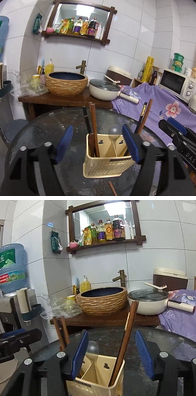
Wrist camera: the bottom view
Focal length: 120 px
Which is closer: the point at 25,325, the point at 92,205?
the point at 25,325
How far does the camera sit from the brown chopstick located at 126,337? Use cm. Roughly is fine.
18 cm
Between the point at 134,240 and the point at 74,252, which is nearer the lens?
the point at 134,240
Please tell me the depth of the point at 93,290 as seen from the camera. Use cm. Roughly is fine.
105 cm
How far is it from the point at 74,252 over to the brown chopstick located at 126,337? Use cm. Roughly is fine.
113 cm
